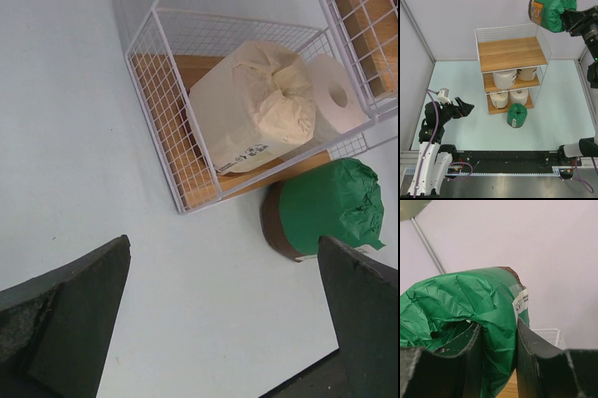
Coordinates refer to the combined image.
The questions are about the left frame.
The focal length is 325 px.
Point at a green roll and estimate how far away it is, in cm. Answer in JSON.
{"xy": [327, 208], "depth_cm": 35.6}
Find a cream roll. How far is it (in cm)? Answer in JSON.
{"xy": [252, 109], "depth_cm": 28.8}
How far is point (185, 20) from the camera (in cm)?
41.5
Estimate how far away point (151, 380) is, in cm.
30.6
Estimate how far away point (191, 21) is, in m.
0.424
